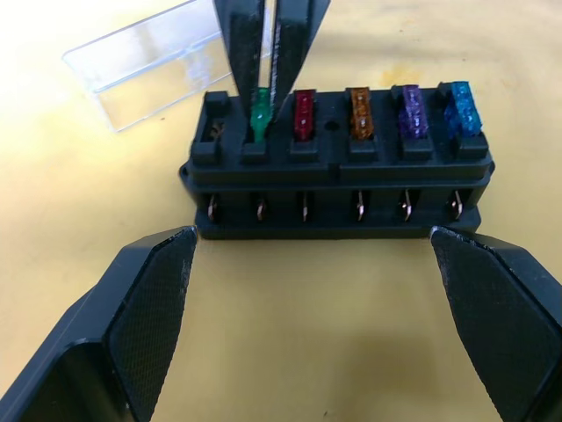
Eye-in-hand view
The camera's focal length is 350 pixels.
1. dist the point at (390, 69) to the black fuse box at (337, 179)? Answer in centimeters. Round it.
10 cm
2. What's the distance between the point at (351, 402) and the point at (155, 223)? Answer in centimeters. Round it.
9 cm
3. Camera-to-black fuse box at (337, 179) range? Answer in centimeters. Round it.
11 cm
